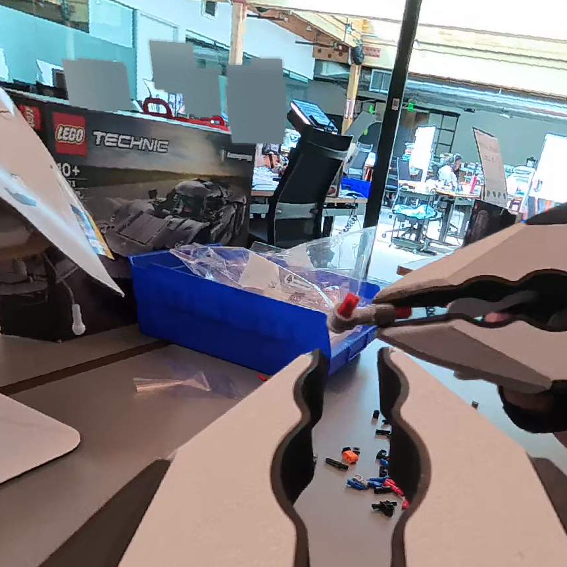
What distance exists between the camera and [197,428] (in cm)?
52.3

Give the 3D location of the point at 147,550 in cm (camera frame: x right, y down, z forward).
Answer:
(-2.0, 3.9, 7.3)

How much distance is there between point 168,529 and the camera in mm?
77

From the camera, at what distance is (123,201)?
73.2cm

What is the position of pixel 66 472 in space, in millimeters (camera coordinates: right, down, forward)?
(-175, 156, 432)

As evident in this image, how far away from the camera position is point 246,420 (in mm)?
103

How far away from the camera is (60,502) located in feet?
1.290

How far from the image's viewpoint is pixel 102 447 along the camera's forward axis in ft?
1.553

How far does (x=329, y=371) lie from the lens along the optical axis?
2.122ft

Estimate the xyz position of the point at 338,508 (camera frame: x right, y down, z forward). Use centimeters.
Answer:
(4.6, 19.2, 42.0)

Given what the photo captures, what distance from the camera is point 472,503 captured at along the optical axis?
0.076m

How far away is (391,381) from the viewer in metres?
0.116
